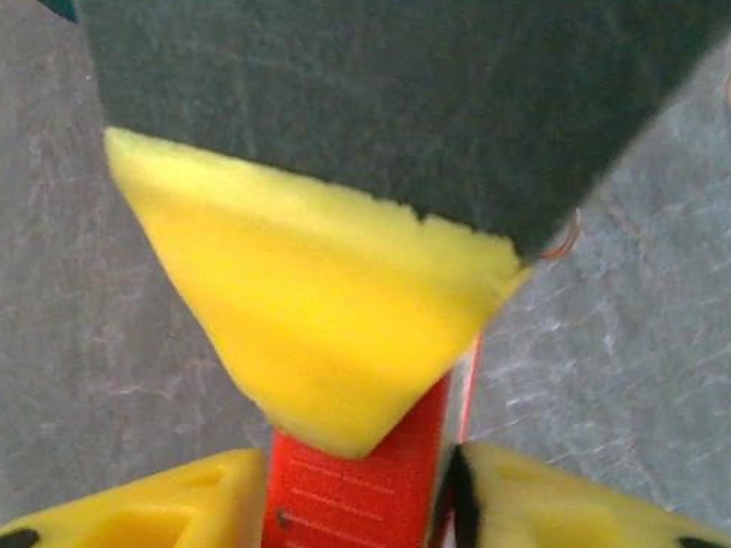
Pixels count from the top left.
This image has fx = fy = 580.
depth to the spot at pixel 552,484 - 0.076 meters
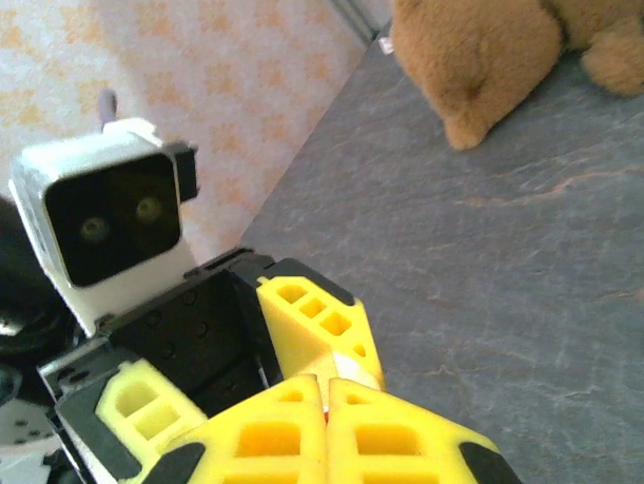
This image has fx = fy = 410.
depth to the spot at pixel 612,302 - 0.273 meters
